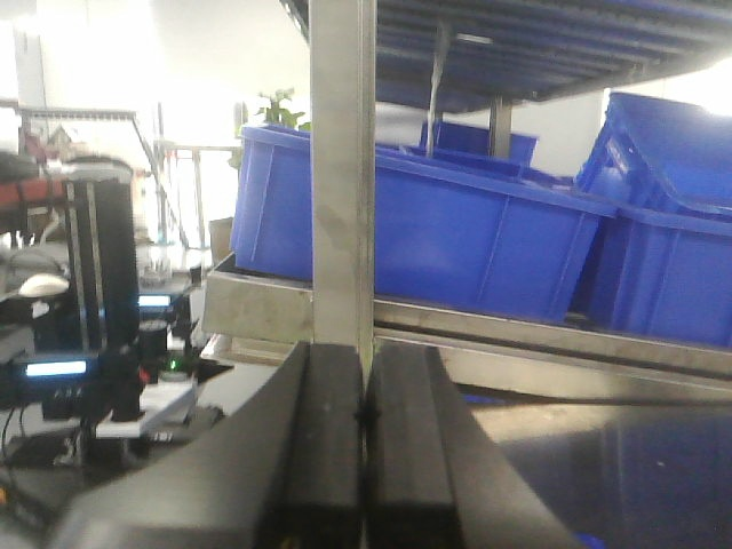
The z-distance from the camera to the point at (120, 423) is 125 centimetres.
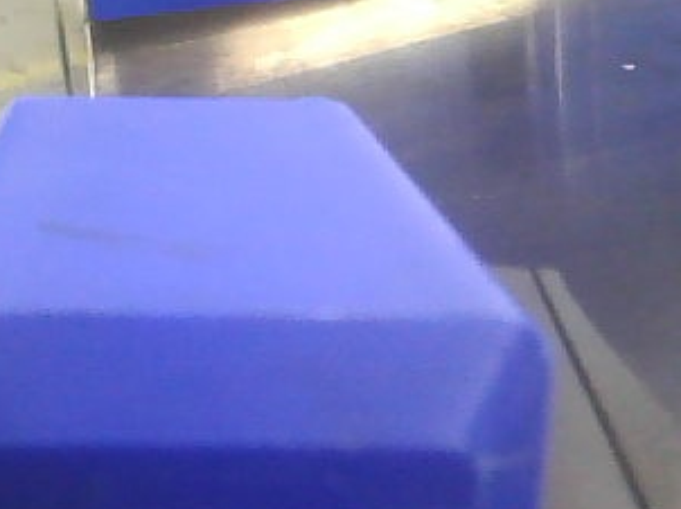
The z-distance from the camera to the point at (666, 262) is 44 centimetres.
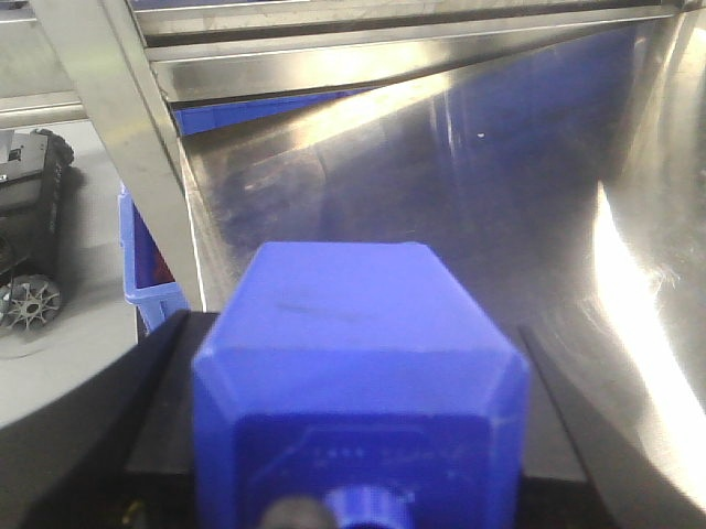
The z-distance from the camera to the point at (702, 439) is 28 centimetres.
